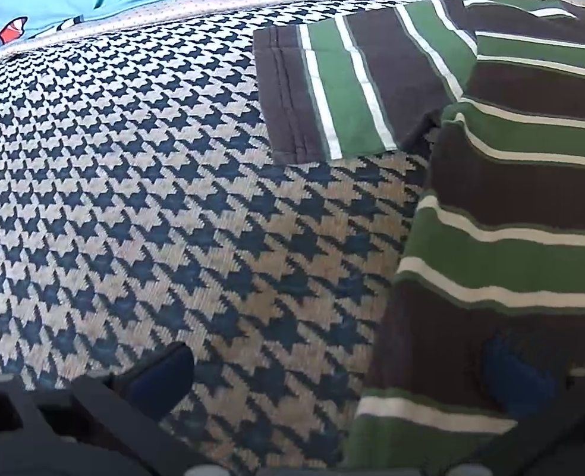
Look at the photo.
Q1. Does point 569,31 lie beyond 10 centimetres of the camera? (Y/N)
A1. Y.

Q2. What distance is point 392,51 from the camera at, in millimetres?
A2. 273 millimetres.

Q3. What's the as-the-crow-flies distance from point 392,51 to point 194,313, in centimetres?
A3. 20.9 centimetres.

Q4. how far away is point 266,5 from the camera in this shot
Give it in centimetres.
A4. 38.0 centimetres.

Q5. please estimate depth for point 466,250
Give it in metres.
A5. 0.171 metres.

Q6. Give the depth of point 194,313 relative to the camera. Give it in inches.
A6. 7.2 inches.

